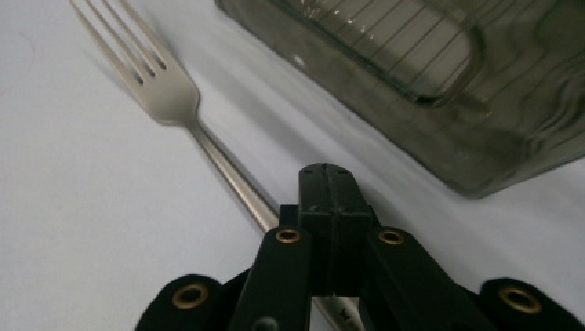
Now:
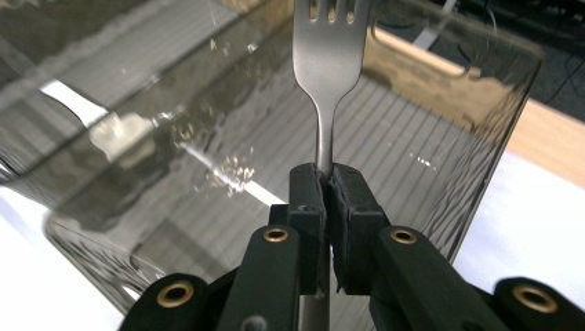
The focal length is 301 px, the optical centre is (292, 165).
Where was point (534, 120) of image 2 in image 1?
out of view
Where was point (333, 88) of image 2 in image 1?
moved
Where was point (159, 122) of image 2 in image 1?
out of view
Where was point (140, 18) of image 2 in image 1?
out of view
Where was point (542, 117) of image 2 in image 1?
out of view
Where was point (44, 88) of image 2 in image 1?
out of view
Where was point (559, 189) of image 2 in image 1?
out of view
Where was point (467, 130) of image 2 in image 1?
out of view
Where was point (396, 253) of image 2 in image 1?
on the gripper
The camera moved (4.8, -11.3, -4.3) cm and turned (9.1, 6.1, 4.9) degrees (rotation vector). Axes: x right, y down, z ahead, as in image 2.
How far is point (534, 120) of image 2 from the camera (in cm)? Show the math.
Match in image 1: out of view, so can't triangulate
Depth ≈ 25.1 cm
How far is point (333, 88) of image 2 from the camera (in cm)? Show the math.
Match in image 1: it moved, so can't triangulate
Depth ≈ 10.8 cm
